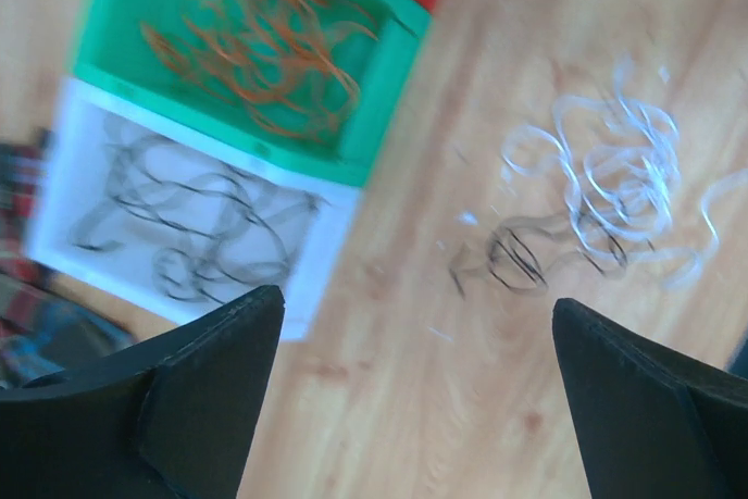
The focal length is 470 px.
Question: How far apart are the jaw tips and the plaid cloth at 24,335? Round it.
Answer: 15 inches from the fingertips.

